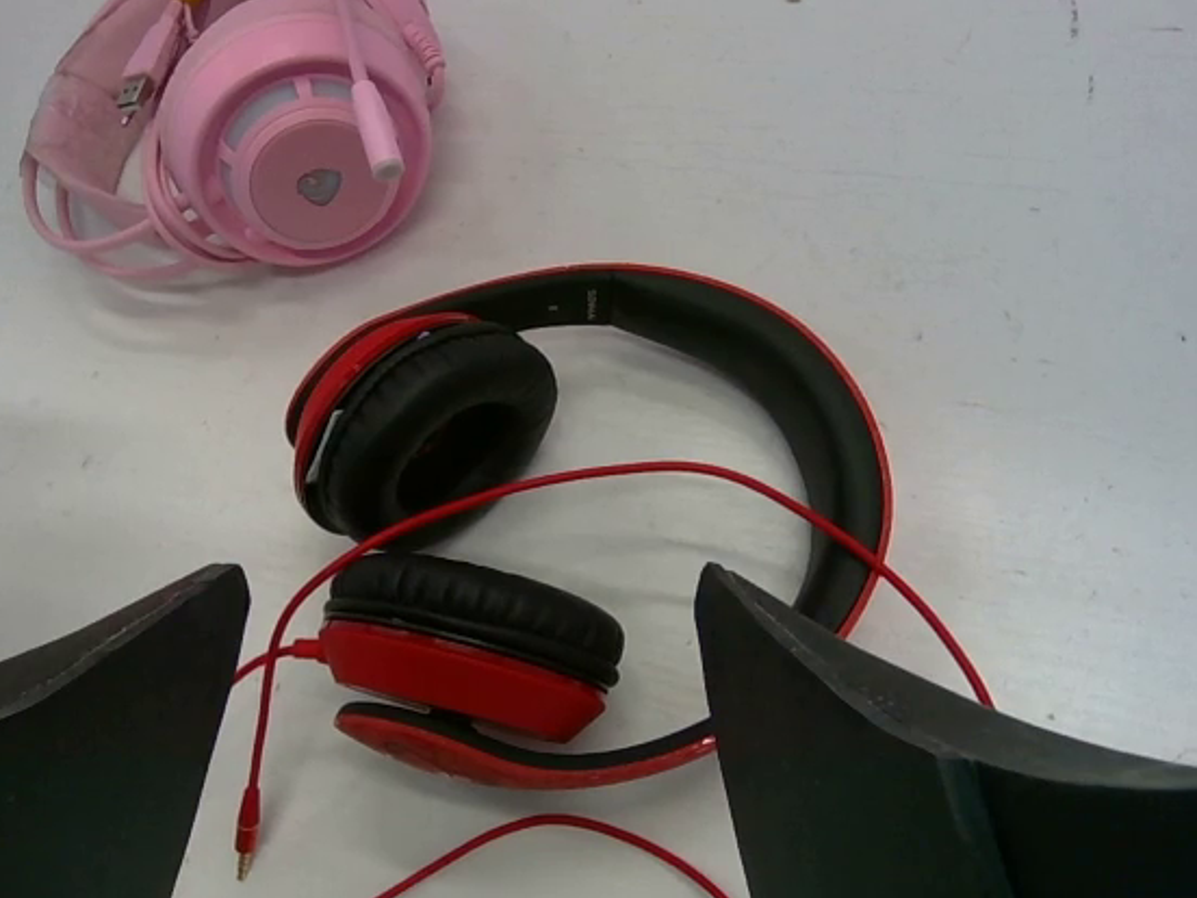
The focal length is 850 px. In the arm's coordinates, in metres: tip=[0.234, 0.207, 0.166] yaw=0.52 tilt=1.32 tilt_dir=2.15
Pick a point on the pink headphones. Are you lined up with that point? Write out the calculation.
Pink headphones: at (289, 81)
Where the gripper would land if lowered vertically: (558, 688)
Error right in the picture ≈ -0.086 m
Error up in the picture ≈ 0.212 m
Picture right, in the arm's axes = (cos(yaw), sin(yaw)) = (cos(0.52), sin(0.52)) = (0.868, 0.497)
Picture up, in the arm's axes = (-sin(yaw), cos(yaw)) = (-0.497, 0.868)
Move = error right × picture right + error up × picture up = -0.086 × (0.868, 0.497) + 0.212 × (-0.497, 0.868) = (-0.180, 0.141) m
New position = tip + move = (0.234, 0.207) + (-0.180, 0.141) = (0.054, 0.348) m
Length of the move = √((-0.180)² + 0.141²) = 0.229 m
Lined up (within 0.02 m)? 0.229 ≥ 0.02, so no
